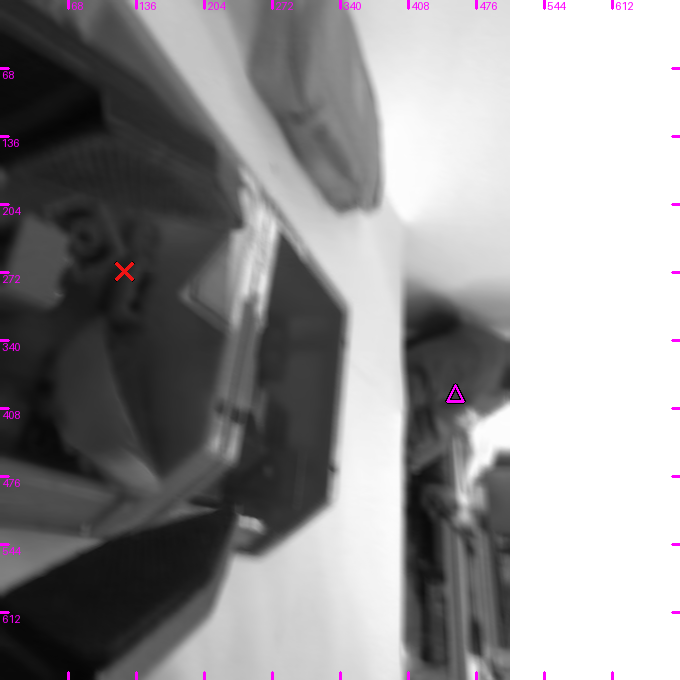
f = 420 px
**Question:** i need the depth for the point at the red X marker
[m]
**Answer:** 0.206

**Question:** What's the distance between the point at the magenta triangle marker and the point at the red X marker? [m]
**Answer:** 0.886

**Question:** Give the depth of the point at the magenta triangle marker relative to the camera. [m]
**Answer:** 0.914

